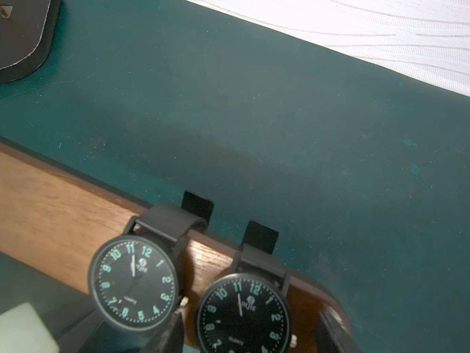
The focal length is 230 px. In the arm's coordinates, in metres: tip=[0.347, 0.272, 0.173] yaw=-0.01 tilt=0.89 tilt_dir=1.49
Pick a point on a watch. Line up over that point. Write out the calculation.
Watch: pixel (244, 326)
Spot straight below the gripper: (247, 327)
Gap right in the image: about -0.001 m
Gap up in the image: about 0.001 m
Image right, in the arm's axes = (cos(yaw), sin(yaw)) = (cos(-0.01), sin(-0.01)) = (1.000, -0.010)
Image up, in the arm's axes = (-sin(yaw), cos(yaw)) = (0.010, 1.000)
Move = gap right * image right + gap up * image up = -0.001 * (1.000, -0.010) + 0.001 * (0.010, 1.000) = (-0.001, 0.001) m
Goal = tip + move = (0.347, 0.272) + (-0.001, 0.001) = (0.346, 0.273) m
Distance to move = sqrt((-0.001)^2 + 0.001^2) = 0.001 m
Lined up before the move (within 0.02 m)? 0.001 < 0.02, so yes
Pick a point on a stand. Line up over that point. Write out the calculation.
Stand: pixel (21, 197)
Spot straight below the gripper: (247, 327)
Gap right in the image: about -0.109 m
Gap up in the image: about 0.051 m
Image right, in the arm's axes = (cos(yaw), sin(yaw)) = (cos(-0.01), sin(-0.01)) = (1.000, -0.010)
Image up, in the arm's axes = (-sin(yaw), cos(yaw)) = (0.010, 1.000)
Move = gap right * image right + gap up * image up = -0.109 * (1.000, -0.010) + 0.051 * (0.010, 1.000) = (-0.108, 0.052) m
Goal = tip + move = (0.347, 0.272) + (-0.108, 0.052) = (0.239, 0.324) m
Distance to move = sqrt((-0.108)^2 + 0.052^2) = 0.120 m
Lined up before the move (within 0.02 m)? 0.120 >= 0.02, so no
